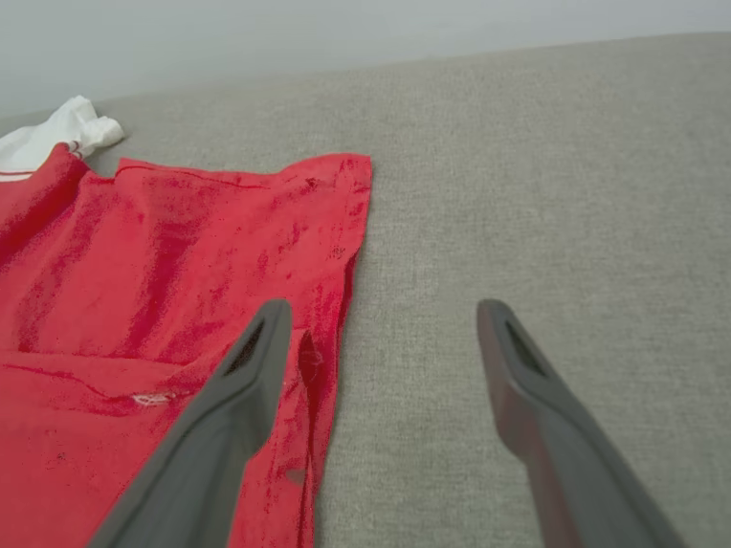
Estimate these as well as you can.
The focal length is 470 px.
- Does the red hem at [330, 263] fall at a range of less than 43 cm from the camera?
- yes
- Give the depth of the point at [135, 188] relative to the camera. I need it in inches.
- 11 in
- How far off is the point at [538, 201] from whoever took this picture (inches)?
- 10 in
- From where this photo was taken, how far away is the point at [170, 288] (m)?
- 0.26 m
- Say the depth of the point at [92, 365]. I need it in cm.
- 23 cm
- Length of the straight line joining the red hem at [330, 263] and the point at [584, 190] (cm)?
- 14 cm
